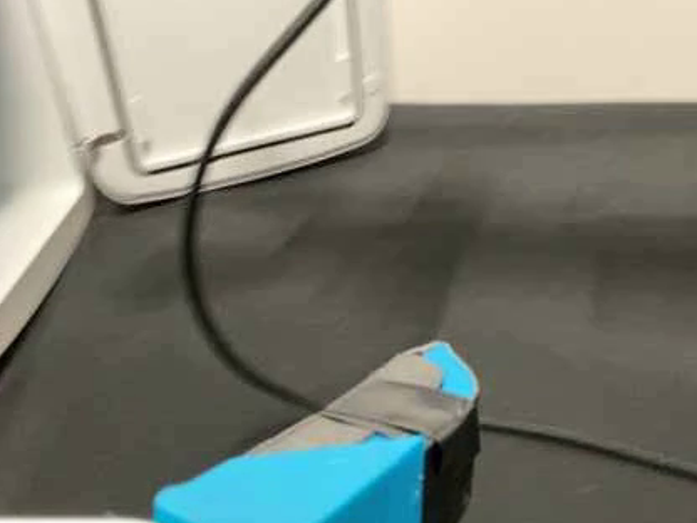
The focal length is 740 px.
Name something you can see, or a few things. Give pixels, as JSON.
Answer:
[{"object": "black cable", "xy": [191, 264]}]

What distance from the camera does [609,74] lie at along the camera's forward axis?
0.735 metres

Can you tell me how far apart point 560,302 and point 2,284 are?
313 mm

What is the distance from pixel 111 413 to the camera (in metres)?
0.354

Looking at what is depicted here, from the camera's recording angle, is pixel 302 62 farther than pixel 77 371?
Yes

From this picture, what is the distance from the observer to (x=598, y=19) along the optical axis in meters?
0.717

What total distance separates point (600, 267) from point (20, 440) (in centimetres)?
33.2

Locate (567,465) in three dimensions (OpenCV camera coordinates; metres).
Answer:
(0.088, 0.082, 0.301)

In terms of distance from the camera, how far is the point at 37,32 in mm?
514

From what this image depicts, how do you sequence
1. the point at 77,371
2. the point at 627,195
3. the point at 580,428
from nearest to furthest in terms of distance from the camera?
the point at 580,428, the point at 77,371, the point at 627,195

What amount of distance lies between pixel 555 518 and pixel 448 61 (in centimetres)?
57.6

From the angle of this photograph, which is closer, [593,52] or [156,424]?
[156,424]

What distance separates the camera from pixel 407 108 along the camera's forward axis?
2.590 feet

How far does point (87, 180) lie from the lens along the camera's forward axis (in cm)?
58.6

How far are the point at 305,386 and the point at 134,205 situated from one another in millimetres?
312

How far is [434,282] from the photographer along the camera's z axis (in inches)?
17.78

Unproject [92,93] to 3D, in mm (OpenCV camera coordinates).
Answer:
(-187, -123, 551)

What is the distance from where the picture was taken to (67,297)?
18.35 inches
